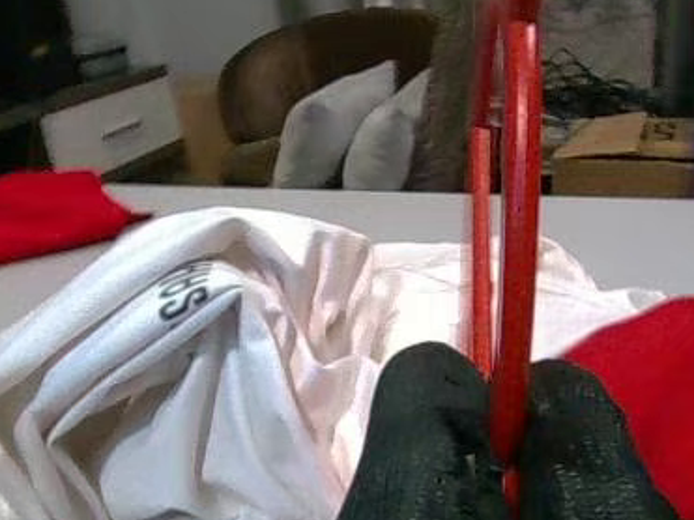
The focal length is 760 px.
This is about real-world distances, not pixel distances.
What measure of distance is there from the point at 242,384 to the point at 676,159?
3.817 feet

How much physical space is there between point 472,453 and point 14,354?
0.24 m

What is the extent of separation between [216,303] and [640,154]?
1.17 metres

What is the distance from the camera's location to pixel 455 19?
1.33 m

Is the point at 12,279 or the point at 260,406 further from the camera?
the point at 12,279

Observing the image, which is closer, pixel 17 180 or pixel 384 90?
pixel 17 180

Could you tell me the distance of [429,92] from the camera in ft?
4.58

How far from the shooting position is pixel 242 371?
0.814 ft

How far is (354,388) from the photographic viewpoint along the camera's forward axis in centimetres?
25.7

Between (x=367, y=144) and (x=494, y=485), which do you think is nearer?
(x=494, y=485)

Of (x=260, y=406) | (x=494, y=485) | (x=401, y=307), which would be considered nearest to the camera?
(x=494, y=485)

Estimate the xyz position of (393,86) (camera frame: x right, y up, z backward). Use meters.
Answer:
(0.103, 0.361, -1.624)

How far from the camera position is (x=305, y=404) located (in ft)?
0.81

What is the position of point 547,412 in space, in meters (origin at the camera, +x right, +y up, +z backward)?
(0.021, -0.016, -0.076)

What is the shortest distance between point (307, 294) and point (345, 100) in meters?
1.26

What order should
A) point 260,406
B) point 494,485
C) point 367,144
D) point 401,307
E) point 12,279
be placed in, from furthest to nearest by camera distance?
point 367,144 > point 12,279 > point 401,307 > point 260,406 > point 494,485

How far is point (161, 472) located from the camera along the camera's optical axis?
10.85 inches

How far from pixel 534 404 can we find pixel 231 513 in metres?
0.22

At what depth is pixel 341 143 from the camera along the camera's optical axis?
4.857 feet

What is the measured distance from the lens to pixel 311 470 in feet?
0.79

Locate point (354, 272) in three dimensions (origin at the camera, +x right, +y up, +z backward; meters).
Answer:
(0.004, -0.006, -0.310)

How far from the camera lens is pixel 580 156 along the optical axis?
1.28 m
